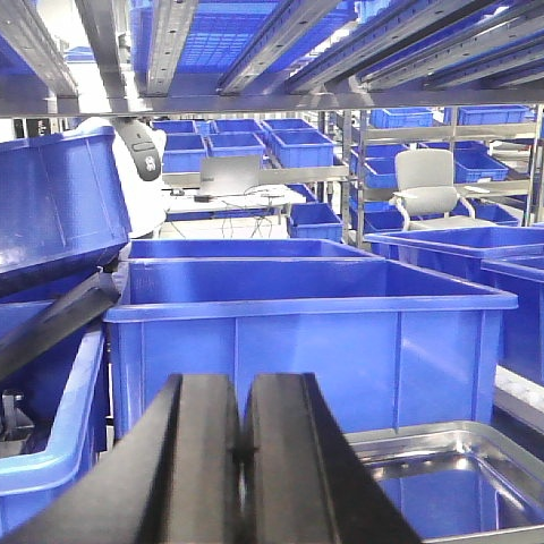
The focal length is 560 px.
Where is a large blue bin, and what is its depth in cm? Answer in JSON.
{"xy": [243, 317], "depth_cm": 61.7}
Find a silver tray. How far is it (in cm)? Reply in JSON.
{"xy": [455, 484], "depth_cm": 58.5}
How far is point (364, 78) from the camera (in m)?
1.170
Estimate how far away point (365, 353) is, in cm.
65.4
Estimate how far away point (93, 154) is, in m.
0.827
